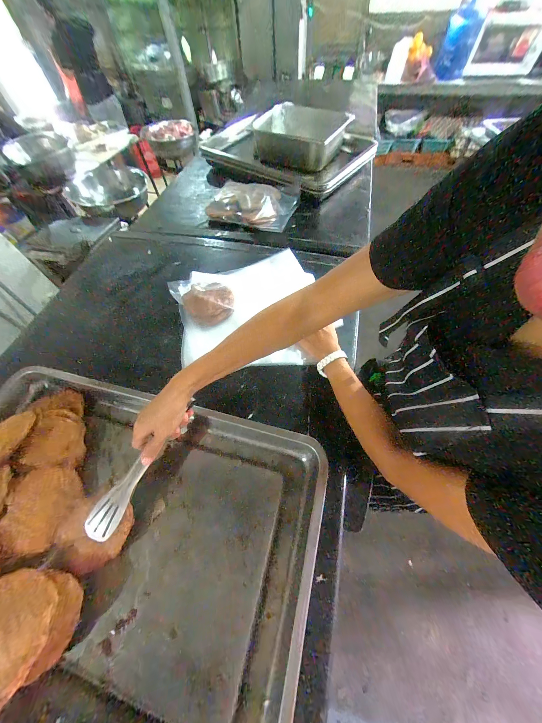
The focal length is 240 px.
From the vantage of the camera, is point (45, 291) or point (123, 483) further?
point (45, 291)

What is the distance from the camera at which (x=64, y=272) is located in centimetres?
170.8

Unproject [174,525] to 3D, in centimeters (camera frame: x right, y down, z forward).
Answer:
(-14.5, 24.6, 35.6)

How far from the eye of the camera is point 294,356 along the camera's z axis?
483 mm

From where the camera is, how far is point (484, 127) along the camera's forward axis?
5.369ft

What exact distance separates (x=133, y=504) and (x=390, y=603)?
1.29 metres

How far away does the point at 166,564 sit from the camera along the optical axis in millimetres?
337

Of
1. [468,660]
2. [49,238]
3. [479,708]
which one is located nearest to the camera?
[479,708]

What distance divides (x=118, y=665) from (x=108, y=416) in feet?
1.07

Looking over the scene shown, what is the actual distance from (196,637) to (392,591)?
120.9 centimetres

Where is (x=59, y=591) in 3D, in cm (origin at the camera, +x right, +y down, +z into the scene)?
(-26.4, 28.7, 29.7)

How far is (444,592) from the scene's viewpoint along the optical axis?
3.502ft

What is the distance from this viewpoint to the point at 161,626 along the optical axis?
30.8cm

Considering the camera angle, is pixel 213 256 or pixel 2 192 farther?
pixel 2 192

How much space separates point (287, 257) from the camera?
0.61 m

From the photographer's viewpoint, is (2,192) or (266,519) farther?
(2,192)

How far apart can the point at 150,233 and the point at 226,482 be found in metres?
0.73

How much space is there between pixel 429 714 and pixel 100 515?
4.208 ft

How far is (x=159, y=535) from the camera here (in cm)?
34.9

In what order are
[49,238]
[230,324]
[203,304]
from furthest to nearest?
[49,238]
[230,324]
[203,304]

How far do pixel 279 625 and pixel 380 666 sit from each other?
3.407 ft

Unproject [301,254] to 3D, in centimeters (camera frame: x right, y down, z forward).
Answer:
(8.5, -29.6, 65.5)

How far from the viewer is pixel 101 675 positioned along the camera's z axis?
284 millimetres
